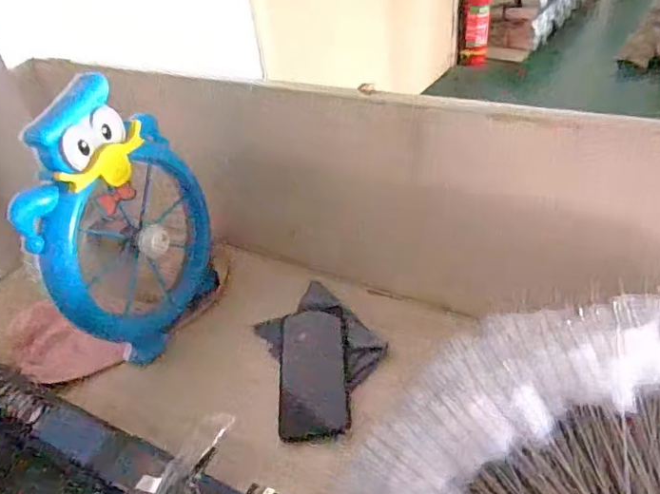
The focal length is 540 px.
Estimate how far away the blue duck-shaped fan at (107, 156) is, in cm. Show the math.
Opposite edges: (22, 134), (198, 304)
Real span ~ 28.2 cm
Apparent span = sqrt((198 - 22)**2 + (304 - 134)**2) = 245 px
Depth = focal length * real span / apparent span = 540 * 28.2 / 245 = 62.2 cm
